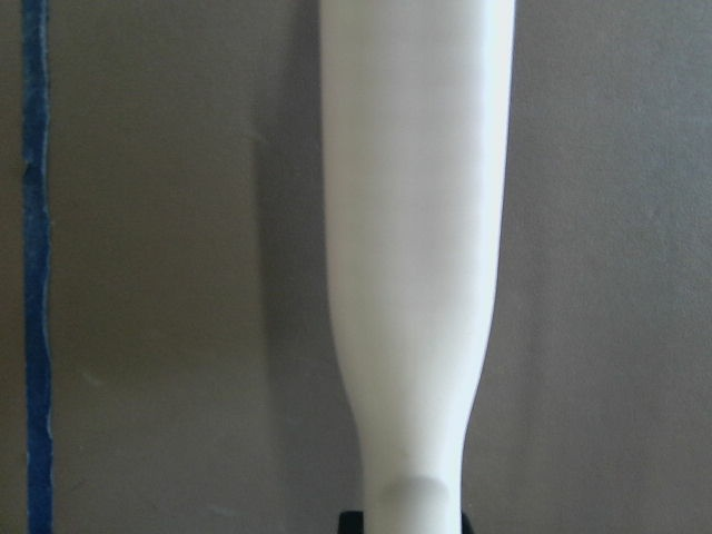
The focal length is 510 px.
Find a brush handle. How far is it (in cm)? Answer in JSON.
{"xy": [416, 69], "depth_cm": 10.7}
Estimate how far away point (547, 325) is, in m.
0.193
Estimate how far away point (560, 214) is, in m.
0.188
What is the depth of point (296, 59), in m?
0.180
